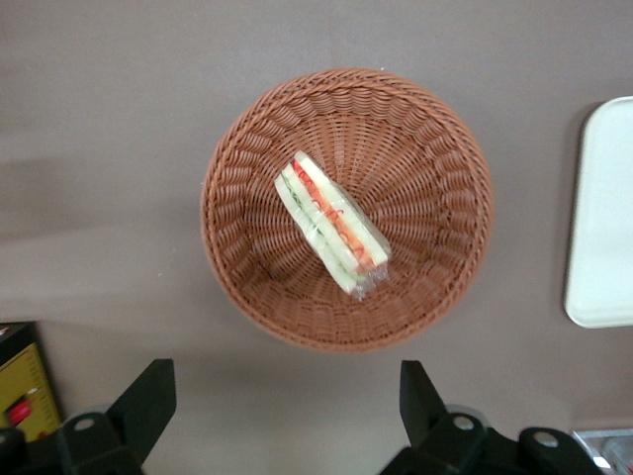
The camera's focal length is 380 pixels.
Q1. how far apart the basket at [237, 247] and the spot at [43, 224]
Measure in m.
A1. 0.236m

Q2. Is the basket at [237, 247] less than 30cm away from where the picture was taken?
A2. no

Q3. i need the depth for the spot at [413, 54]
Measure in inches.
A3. 15.4in

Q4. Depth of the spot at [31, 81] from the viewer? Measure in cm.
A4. 40.0cm

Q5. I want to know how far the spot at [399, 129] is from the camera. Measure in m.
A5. 0.403m

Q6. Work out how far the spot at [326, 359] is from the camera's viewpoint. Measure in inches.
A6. 19.5in

